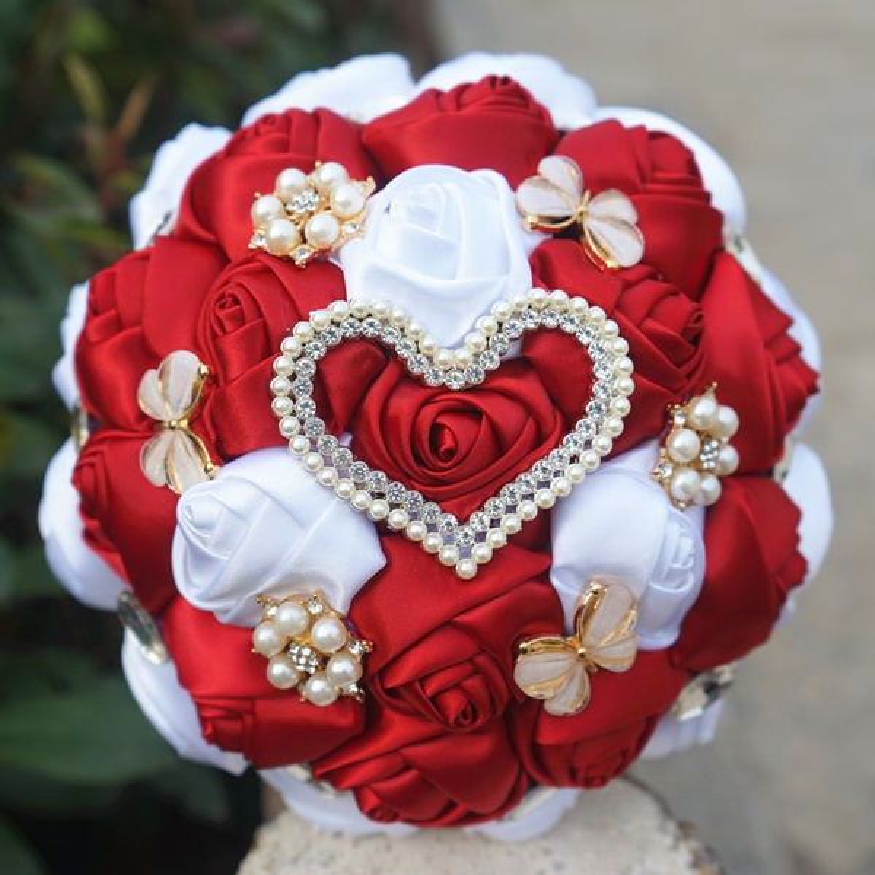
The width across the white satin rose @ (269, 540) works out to five centimetres.
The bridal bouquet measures twenty-one centimetres across.
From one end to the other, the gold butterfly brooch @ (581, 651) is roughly four centimetres.
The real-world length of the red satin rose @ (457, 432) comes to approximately six centimetres.
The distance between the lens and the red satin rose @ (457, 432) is forty-one centimetres.
